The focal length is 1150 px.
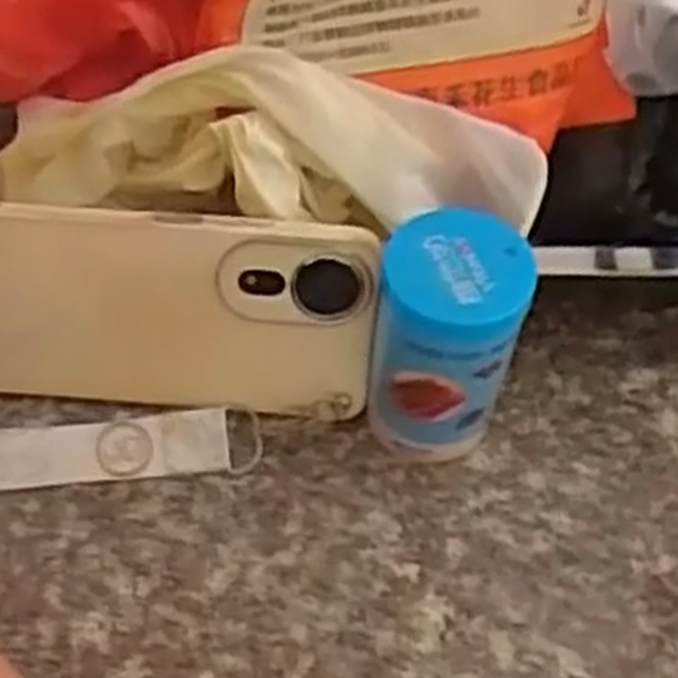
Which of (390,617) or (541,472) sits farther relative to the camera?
(541,472)

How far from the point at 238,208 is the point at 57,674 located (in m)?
0.176

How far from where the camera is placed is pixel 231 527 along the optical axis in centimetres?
41.8

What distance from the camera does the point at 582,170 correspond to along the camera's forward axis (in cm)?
45.2

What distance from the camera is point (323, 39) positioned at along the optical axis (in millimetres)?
420

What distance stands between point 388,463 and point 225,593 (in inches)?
3.19

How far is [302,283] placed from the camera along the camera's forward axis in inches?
16.17

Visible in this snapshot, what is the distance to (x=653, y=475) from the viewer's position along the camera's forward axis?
1.452 feet

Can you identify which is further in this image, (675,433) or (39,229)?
(675,433)

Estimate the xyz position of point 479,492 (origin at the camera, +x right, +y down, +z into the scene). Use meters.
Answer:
(0.052, 0.058, 0.432)

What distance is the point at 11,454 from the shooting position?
0.424 m

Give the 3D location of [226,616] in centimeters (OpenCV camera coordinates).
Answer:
(-3.9, 9.7, 39.7)

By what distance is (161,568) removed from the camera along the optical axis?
0.406 m

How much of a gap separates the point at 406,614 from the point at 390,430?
7.2 cm

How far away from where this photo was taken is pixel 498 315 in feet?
1.216

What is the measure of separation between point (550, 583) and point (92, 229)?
0.205 meters

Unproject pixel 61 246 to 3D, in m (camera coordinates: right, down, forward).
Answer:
(-0.099, -0.033, 0.407)

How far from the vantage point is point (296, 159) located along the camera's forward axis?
1.371 ft

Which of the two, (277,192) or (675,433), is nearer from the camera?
(277,192)

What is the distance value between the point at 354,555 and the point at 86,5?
0.226 meters

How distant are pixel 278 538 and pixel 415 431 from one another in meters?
0.064
